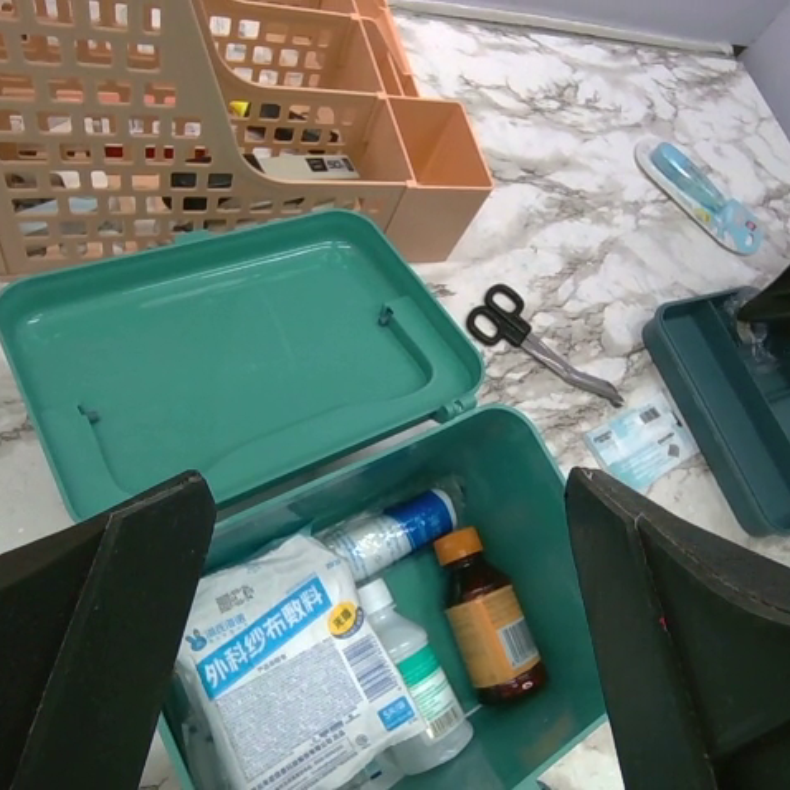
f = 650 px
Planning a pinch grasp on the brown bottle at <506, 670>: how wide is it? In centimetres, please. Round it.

It measures about 4 centimetres.

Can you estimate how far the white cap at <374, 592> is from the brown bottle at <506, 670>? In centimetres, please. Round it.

It comes to 9 centimetres.

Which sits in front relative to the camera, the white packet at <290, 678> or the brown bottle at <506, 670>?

The closer one is the white packet.

